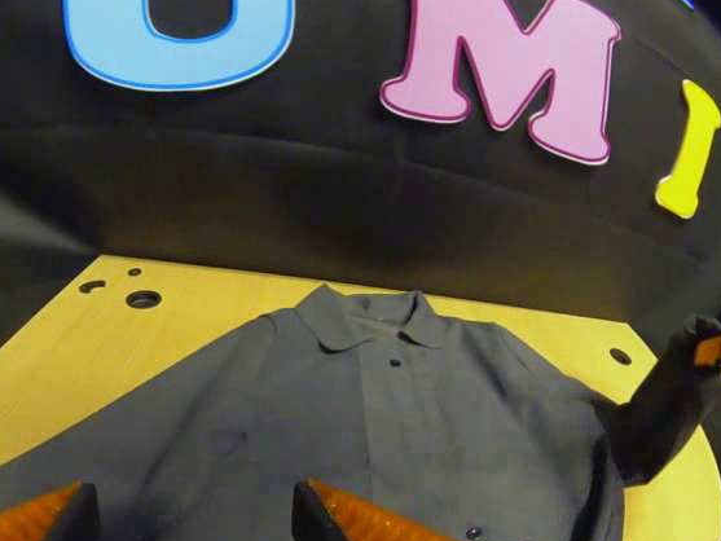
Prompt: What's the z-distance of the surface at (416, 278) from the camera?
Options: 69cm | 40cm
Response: 69cm

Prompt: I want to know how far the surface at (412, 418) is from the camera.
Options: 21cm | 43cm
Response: 43cm

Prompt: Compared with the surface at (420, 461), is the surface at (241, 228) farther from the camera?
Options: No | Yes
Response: Yes

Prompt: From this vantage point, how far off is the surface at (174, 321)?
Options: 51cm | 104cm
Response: 51cm

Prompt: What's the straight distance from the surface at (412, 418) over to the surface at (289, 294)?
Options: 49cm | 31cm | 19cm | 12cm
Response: 31cm

